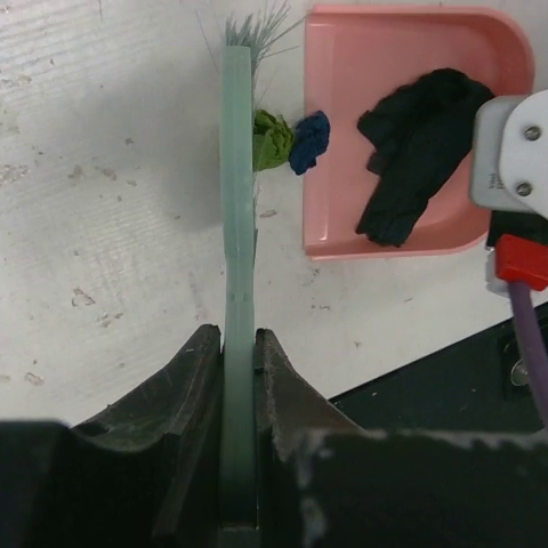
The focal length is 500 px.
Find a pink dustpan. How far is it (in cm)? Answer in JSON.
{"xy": [346, 69], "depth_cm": 28.8}
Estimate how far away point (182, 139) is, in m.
0.274
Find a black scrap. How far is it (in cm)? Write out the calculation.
Position in the image: (409, 160)
Edge pixels: (361, 116), (449, 179)
Size in pixels = √((449 − 361)² + (179 − 116)²) = 108 px
Actual size ≈ 7.0 cm
Depth = focal length × actual size ÷ size in pixels = 500 × 7.0 ÷ 108 = 32.4 cm
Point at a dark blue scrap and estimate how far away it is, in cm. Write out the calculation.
Position in the image: (309, 139)
Edge pixels: (303, 174), (317, 111)
Size in pixels = √((317 − 303)² + (174 − 111)²) = 65 px
Actual size ≈ 3.6 cm
Depth = focal length × actual size ÷ size in pixels = 500 × 3.6 ÷ 65 = 27.7 cm
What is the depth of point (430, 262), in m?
0.359
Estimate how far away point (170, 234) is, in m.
0.293
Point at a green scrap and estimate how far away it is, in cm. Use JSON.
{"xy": [270, 137], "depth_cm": 27.4}
